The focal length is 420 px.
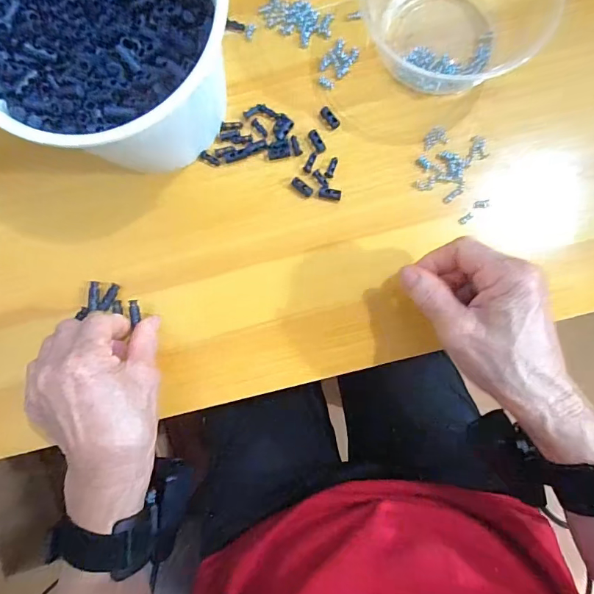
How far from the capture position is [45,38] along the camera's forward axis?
27.1cm

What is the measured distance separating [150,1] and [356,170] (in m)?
0.18

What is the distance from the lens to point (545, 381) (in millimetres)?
249

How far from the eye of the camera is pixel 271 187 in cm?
34.6

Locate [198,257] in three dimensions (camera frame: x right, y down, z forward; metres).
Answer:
(-0.081, -0.033, 0.352)

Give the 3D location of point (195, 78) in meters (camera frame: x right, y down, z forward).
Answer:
(-0.057, -0.123, 0.239)

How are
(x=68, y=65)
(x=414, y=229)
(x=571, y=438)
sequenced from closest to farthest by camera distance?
1. (x=571, y=438)
2. (x=68, y=65)
3. (x=414, y=229)

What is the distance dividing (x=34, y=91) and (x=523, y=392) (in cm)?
34.8

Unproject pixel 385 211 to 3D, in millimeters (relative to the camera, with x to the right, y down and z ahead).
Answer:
(71, -69, 341)

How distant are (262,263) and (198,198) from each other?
75mm

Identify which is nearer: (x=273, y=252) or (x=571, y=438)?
(x=571, y=438)

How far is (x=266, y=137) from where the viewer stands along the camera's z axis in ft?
1.14

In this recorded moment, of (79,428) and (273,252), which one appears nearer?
(79,428)

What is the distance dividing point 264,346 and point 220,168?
0.15m

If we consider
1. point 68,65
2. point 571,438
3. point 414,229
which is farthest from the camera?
point 414,229

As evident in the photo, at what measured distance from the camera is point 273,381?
1.105 ft

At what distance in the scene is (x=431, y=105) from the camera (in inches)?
13.77

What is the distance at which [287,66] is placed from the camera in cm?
35.7

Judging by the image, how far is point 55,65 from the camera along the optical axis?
0.27 m

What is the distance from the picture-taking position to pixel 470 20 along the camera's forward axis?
34.6cm

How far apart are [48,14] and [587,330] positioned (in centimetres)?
79.8

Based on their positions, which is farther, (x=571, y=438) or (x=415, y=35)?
(x=415, y=35)

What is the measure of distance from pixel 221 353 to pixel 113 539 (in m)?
0.14
